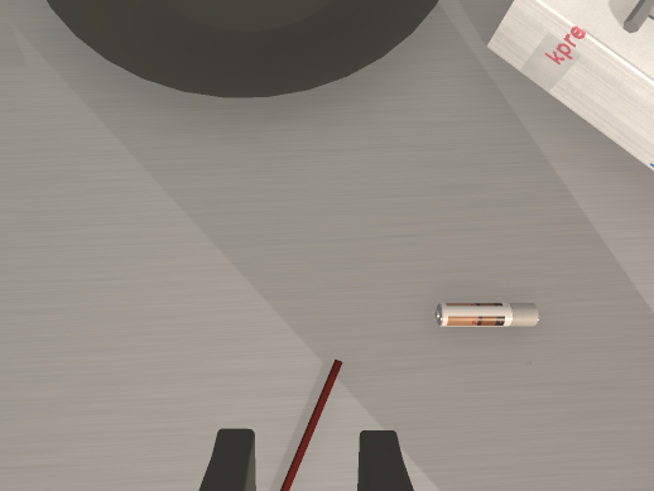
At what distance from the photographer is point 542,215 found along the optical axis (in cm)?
28.1

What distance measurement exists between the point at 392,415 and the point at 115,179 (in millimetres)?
171

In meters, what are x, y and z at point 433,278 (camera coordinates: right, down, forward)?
(0.050, 0.016, 0.271)

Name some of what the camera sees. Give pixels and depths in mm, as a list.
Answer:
- box (612, 62): 253 mm
- battery (486, 314): 258 mm

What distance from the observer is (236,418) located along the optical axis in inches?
9.87

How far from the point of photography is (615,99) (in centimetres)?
26.9

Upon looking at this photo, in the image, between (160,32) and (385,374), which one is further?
(160,32)

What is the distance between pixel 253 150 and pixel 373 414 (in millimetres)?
138

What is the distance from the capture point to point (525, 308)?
26.0 centimetres

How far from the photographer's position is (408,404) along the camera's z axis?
0.843 feet

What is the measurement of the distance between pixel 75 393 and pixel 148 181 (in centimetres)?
10.3

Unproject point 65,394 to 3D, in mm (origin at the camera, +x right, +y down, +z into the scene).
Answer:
(-117, 66, 248)

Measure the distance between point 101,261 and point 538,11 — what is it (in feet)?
0.755

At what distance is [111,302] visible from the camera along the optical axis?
0.258 m

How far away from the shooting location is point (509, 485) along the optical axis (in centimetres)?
25.2

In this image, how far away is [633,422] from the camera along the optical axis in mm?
262
